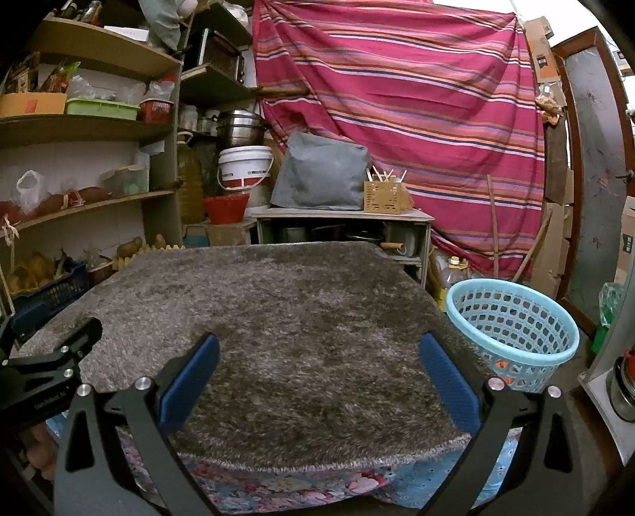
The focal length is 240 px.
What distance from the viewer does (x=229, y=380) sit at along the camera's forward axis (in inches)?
8.25

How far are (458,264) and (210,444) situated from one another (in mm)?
1263

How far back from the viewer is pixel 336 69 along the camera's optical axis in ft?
3.506

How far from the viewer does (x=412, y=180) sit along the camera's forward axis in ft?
3.992

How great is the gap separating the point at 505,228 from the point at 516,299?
1.176 m

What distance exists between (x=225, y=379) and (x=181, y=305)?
0.206m

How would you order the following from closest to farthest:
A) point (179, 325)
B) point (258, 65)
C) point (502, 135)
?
1. point (179, 325)
2. point (502, 135)
3. point (258, 65)

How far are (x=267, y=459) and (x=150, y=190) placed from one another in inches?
46.48

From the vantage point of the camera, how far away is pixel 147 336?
0.267 metres

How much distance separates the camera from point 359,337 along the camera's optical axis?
279mm

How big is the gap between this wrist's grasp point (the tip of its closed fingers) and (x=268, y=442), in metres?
0.112

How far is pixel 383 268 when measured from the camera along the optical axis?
49.1 cm

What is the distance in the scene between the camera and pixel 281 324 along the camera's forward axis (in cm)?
31.3

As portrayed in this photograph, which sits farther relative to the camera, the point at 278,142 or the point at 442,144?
the point at 278,142

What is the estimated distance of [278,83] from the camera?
118.1 centimetres

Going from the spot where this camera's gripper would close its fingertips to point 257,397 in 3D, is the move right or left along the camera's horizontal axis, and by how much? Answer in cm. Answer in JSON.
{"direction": "left", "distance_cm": 5.6}

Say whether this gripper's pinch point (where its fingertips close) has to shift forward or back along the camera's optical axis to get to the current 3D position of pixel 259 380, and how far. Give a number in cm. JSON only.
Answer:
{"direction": "forward", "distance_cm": 8.3}

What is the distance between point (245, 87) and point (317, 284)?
1298mm

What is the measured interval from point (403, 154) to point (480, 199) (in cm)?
54.5

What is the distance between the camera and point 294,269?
51.2 cm

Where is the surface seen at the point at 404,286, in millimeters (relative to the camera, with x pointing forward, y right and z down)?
(400, 147, 43)

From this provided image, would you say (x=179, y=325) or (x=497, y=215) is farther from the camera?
(x=497, y=215)

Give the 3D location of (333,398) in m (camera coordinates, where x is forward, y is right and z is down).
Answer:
(0.191, 0.013, 0.121)

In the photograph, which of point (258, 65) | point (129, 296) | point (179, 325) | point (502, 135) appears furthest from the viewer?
point (258, 65)

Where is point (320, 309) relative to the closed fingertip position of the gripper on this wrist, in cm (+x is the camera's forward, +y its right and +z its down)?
(21.8, 0.1, 3.2)

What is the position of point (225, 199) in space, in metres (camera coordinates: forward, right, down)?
(0.990, -0.405, -0.269)

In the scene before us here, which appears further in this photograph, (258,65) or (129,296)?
(258,65)
